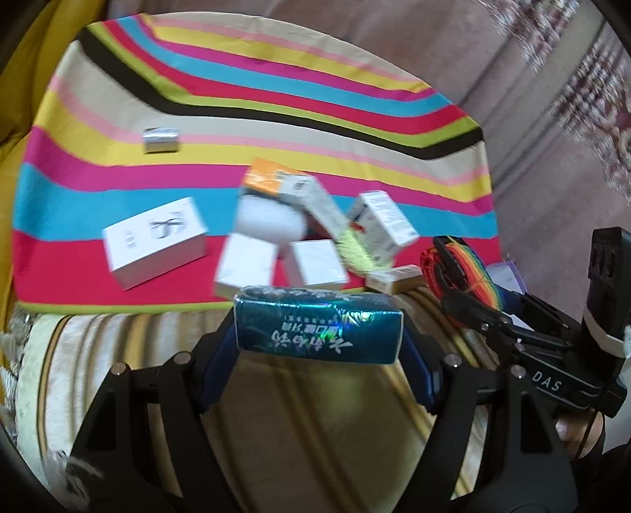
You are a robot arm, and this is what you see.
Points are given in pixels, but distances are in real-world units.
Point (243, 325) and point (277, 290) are 0.022 metres apart.
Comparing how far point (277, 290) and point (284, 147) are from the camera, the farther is point (284, 147).
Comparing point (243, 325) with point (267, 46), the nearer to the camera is point (243, 325).
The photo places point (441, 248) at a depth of 0.163 metres.
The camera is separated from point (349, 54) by 0.499 metres.
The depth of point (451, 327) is 0.185 metres.
